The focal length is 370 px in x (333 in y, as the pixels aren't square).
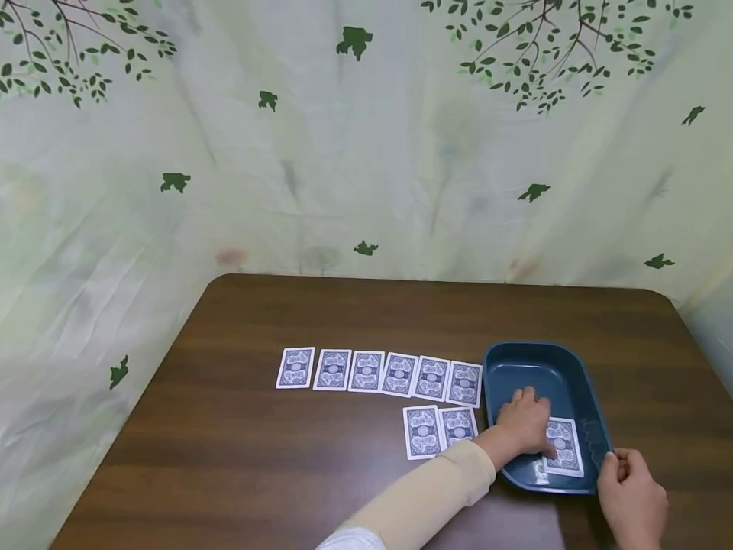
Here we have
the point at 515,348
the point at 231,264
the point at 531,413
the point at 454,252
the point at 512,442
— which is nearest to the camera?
the point at 512,442

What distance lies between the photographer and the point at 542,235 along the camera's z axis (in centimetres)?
68.1

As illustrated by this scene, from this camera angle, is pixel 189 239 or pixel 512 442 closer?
pixel 512 442

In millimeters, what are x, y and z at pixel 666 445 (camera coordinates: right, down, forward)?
(507, 322, 567)

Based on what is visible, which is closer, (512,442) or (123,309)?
(512,442)

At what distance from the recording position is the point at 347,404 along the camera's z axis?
2.026 feet

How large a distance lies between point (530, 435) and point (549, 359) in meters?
0.159

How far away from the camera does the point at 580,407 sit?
0.545 meters

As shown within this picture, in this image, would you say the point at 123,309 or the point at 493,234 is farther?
the point at 493,234

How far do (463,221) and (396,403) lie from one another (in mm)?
378

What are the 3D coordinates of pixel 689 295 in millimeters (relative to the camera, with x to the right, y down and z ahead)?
(686, 49, 707)

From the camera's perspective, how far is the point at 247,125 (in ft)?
1.879

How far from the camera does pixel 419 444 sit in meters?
0.557

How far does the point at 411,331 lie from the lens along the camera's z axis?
72.3cm

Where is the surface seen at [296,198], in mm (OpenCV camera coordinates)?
(-123, -152, 672)

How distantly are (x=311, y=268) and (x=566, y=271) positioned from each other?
55.6 cm

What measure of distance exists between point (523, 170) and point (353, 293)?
448 millimetres

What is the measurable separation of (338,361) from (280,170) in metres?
0.382

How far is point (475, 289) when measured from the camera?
0.800 m

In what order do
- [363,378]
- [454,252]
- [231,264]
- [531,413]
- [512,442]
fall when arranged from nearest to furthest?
[512,442]
[531,413]
[363,378]
[454,252]
[231,264]

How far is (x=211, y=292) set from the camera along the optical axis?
2.789 feet

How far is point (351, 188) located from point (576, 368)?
0.500 m

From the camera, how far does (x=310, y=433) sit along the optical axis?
58.4 centimetres
